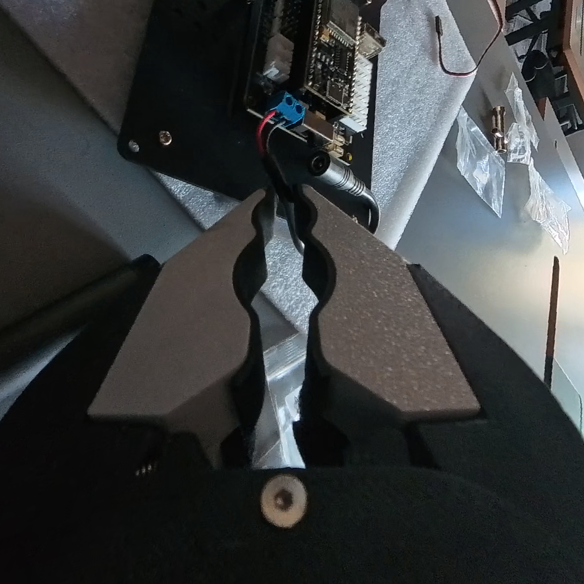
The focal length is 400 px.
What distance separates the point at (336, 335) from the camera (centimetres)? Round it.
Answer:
Approximately 8 centimetres.
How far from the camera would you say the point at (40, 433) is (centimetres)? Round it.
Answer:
Roughly 7 centimetres from the viewpoint.
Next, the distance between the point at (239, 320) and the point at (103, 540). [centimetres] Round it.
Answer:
approx 4 centimetres
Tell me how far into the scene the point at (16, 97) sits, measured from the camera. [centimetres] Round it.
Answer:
11 centimetres, roughly.
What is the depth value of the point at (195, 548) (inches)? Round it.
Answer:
Around 2 inches.
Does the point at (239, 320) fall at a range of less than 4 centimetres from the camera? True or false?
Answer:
False
